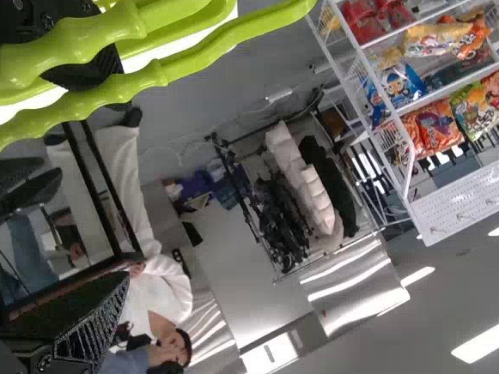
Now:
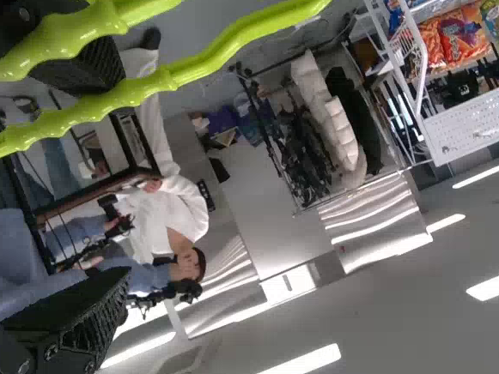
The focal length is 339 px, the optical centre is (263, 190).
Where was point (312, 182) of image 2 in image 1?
[291, 248]
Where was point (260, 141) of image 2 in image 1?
[234, 205]
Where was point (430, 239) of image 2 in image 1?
[408, 297]
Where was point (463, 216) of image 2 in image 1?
[433, 269]
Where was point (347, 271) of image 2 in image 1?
[328, 333]
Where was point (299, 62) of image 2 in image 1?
[273, 132]
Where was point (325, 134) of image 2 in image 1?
[301, 199]
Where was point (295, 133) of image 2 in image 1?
[274, 201]
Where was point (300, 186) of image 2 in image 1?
[279, 253]
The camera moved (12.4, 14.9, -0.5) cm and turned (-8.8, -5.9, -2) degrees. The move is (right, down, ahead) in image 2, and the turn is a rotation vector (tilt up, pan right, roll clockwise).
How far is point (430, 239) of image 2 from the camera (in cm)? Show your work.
In image 1: (408, 297)
Lens distortion: small
Without the rotation = (408, 297) rotated by (8.8, 5.9, 2) degrees = (442, 251)
Parallax in x = 442 - 430 = 12 px
Pixels from centre = 442 - 263 = 179 px
Depth = (focal length × move right - pixels from centre × move ahead) / parallax = (339 × 12.4 - 179 × (-0.5)) / 12 = (4203.6 - (-89.5)) / 12 = 4293.1 / 12 = 357.8 cm
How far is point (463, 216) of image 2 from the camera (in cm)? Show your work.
In image 1: (433, 269)
Lens distortion: small
Without the rotation = (433, 269) rotated by (8.8, 5.9, 2) degrees = (472, 225)
Parallax in x = 472 - 463 = 9 px, too small to triangulate
Depth ≈ 496.1 cm
